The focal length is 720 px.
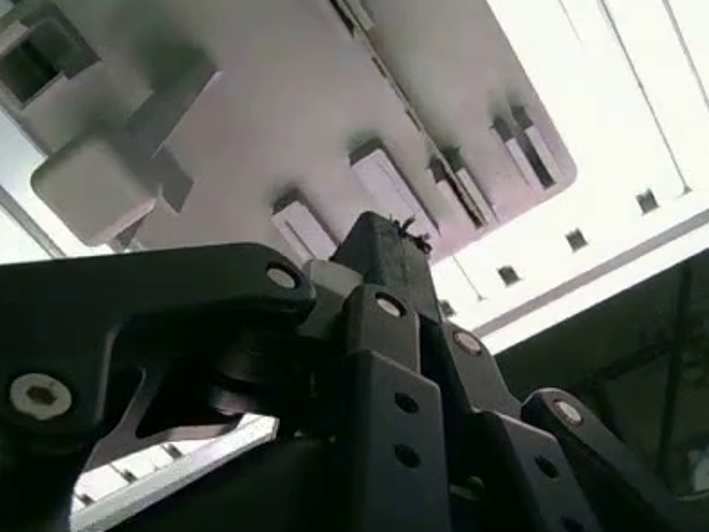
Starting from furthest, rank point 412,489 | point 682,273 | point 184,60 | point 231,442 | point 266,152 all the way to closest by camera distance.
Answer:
point 682,273 → point 231,442 → point 266,152 → point 184,60 → point 412,489

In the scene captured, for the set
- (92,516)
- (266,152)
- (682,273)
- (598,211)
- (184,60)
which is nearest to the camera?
(184,60)

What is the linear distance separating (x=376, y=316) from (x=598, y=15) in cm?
27.0

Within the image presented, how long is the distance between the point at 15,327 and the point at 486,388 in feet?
0.235

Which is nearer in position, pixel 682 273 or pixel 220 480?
pixel 220 480

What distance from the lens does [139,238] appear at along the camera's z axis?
0.370 meters

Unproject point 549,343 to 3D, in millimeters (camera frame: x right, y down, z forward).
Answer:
(373, 150, 1373)

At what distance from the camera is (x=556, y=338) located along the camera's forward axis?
1367 millimetres

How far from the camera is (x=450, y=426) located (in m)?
0.109

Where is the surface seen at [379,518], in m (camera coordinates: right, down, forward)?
(0.003, 0.025, 0.070)

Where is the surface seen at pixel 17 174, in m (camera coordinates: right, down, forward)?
(-0.173, -0.047, 0.361)

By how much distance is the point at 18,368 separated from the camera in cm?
7.2

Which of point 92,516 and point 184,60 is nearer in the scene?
point 184,60

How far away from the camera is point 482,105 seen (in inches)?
13.35

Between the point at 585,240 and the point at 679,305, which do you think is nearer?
the point at 585,240

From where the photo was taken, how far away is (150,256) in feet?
0.328

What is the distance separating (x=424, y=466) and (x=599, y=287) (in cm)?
33.8

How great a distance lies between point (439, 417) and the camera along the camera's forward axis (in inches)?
3.65

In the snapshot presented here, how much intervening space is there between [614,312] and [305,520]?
1.360 meters

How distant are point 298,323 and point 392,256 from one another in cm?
4.3

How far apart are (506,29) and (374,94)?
0.066 metres

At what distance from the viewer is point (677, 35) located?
1.096 ft

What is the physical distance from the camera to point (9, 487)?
6.7cm
